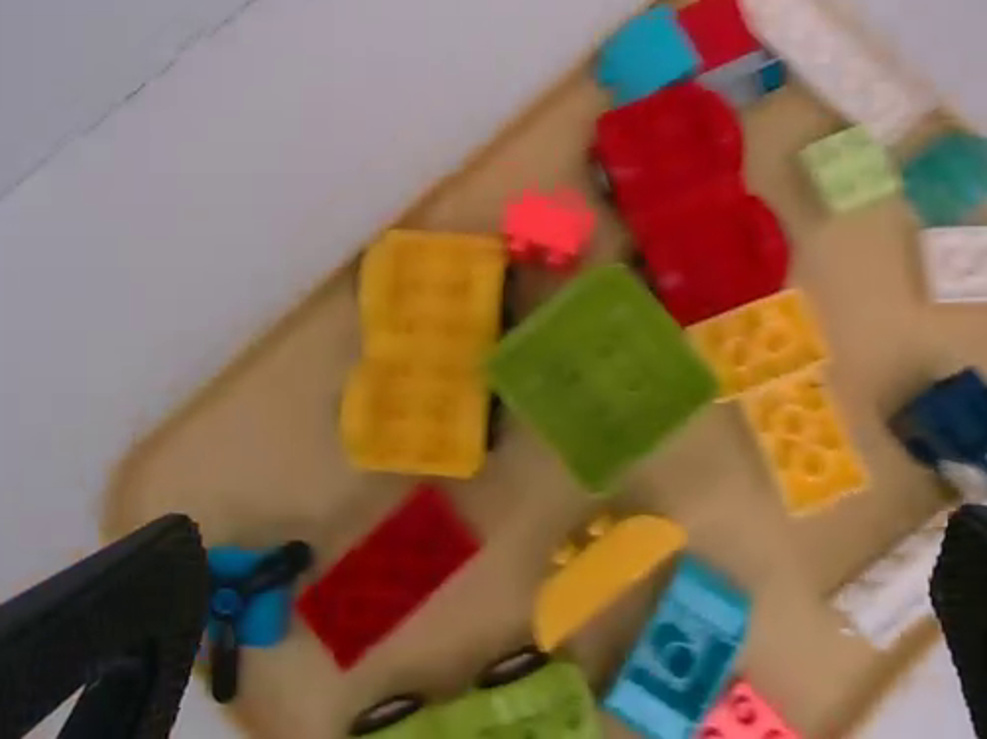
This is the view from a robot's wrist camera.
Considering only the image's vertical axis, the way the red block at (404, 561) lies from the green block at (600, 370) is down.
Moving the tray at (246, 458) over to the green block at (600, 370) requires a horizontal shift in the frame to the right.
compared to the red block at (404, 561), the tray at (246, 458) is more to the left in this shot.
